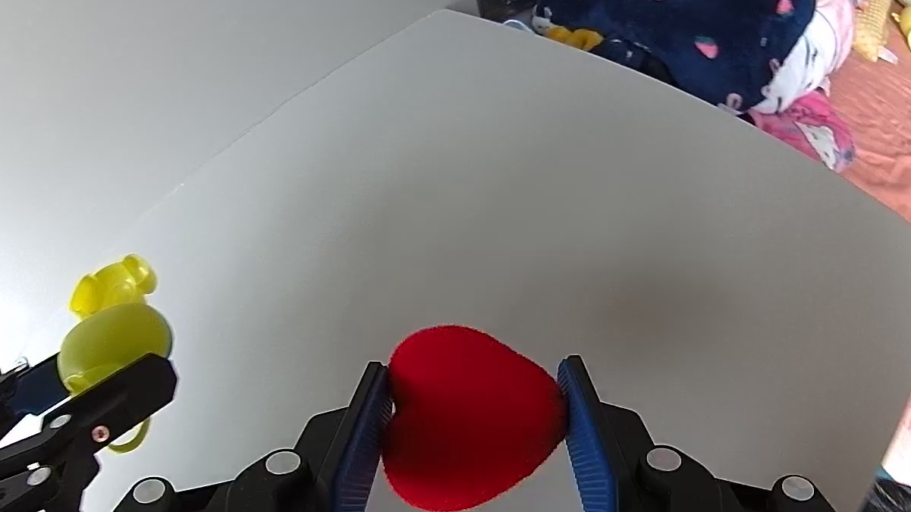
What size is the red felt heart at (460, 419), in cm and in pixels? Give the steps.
Actual size ≈ 4.1 cm
Opposite edges: (393, 414), (565, 428)
Size in pixels = √((565 − 393)² + (428 − 414)²) = 173 px
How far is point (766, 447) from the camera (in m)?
0.152
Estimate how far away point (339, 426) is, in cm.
9.0
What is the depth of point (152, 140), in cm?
31.0
